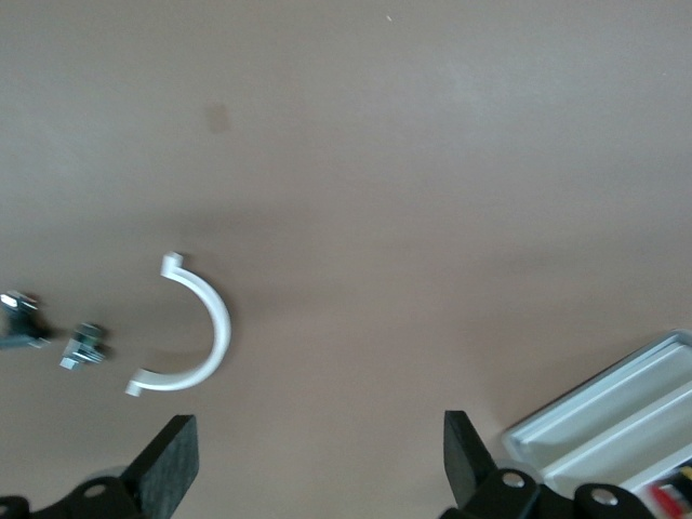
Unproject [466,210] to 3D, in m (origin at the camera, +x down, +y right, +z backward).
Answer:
(-0.065, 0.141, -0.504)

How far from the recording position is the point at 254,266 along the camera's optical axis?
510mm

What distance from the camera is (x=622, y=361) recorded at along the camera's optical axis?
22.36 inches

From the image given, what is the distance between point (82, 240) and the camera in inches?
19.35

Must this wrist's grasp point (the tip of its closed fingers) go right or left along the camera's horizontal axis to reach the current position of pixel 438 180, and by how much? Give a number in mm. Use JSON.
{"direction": "right", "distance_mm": 115}

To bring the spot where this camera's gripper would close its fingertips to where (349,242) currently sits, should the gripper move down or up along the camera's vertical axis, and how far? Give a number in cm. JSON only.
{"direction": "up", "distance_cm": 8.8}

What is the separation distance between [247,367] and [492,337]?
1.066 ft

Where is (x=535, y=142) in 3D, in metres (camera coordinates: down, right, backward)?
(-0.143, 0.218, -0.486)

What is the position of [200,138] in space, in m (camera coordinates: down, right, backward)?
(-0.140, -0.167, -0.467)

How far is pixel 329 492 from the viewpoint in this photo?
0.607 metres

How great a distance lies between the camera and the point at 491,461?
0.117m

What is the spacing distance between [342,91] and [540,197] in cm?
26.6

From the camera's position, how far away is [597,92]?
0.474 metres

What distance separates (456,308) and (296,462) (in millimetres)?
313

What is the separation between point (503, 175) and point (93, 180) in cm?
47.5

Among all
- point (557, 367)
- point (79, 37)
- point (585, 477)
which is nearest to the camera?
point (79, 37)

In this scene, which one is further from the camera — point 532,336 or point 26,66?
point 532,336

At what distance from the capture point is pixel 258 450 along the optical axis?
582mm

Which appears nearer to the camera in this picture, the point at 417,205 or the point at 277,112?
the point at 277,112

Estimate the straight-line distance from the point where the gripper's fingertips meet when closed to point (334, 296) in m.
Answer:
0.363

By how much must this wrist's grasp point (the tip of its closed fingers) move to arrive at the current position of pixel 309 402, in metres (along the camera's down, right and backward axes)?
(0.125, -0.043, -0.401)

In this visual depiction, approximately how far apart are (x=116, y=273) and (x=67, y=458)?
0.938 feet

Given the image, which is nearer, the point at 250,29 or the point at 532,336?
the point at 250,29

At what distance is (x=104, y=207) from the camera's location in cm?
48.3

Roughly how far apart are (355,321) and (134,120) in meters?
0.346

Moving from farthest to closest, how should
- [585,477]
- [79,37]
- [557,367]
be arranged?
1. [557,367]
2. [585,477]
3. [79,37]

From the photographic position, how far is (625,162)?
49.8 cm
